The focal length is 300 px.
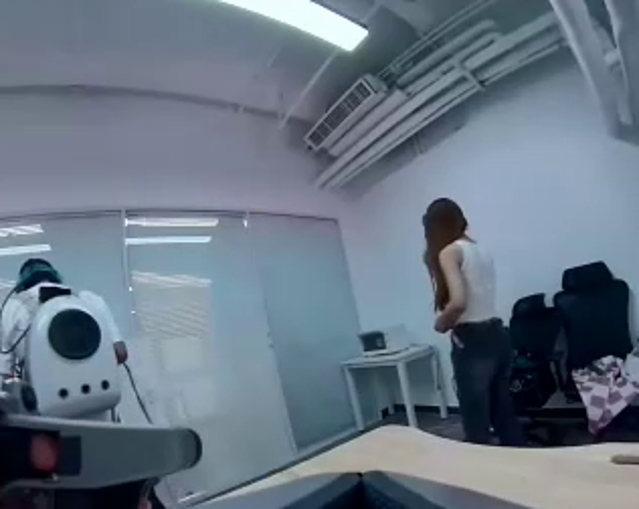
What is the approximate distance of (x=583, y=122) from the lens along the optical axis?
1.688 metres

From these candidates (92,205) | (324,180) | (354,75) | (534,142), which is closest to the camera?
(534,142)

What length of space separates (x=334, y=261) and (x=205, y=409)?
6.448ft

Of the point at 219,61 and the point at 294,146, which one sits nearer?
the point at 219,61

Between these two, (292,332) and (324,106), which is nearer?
(292,332)

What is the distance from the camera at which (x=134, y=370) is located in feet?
6.737

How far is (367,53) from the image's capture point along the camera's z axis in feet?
8.626

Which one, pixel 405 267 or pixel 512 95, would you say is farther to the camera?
pixel 405 267

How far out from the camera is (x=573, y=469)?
0.984 ft

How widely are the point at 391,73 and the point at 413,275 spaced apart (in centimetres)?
182.8

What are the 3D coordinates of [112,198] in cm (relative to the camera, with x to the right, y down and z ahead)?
(-171.0, -51.7, 240.3)

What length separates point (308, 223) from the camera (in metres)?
3.360

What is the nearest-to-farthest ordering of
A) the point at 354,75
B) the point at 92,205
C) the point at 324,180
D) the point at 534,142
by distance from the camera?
the point at 534,142, the point at 92,205, the point at 354,75, the point at 324,180

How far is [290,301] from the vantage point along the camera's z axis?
9.605 feet

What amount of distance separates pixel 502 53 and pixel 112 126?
3.160 meters

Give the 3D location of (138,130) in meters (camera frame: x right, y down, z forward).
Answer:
(-1.660, -1.189, 2.693)

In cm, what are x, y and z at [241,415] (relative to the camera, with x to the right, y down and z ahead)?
(-68.7, 130.7, 231.3)

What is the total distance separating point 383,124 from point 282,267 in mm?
1609

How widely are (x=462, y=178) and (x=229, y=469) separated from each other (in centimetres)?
315.4

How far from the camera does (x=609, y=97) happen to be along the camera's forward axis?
1.206 metres

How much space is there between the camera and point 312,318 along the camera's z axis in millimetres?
2991

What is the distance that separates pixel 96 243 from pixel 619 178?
148.81 inches

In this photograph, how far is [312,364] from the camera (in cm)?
280.8
